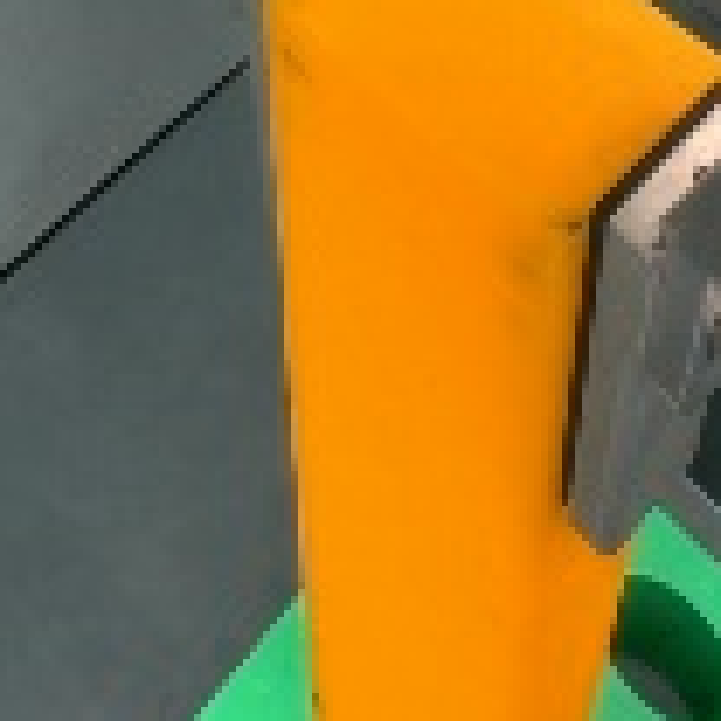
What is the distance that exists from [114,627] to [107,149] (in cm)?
20.3

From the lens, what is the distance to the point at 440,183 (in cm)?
12.3

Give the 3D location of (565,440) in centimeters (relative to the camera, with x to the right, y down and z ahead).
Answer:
(2.6, 0.8, 13.4)

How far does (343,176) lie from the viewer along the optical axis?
5.43 inches

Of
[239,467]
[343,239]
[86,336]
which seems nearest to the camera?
[343,239]

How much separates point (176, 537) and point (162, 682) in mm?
53

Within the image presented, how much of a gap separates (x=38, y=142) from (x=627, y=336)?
19.32 inches

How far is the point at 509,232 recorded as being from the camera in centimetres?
11.7

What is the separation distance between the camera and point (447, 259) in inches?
5.03

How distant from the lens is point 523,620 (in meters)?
0.153

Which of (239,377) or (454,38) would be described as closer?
(454,38)

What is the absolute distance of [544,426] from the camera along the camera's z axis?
131mm

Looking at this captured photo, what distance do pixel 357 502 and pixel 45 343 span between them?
1.290 feet

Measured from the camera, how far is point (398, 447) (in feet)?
0.509

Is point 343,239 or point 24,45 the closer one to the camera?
point 343,239

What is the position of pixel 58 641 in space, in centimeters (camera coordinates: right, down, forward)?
(-12.8, 9.0, 46.1)

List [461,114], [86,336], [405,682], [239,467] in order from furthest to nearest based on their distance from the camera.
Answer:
[86,336] → [239,467] → [405,682] → [461,114]

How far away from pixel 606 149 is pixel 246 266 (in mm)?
443

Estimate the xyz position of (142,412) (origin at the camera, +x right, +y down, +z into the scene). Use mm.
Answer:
(-102, 19, 515)

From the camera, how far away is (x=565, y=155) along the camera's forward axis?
4.67 inches

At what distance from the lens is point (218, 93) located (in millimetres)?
610

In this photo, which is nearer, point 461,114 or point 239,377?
point 461,114

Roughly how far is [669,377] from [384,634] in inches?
3.34
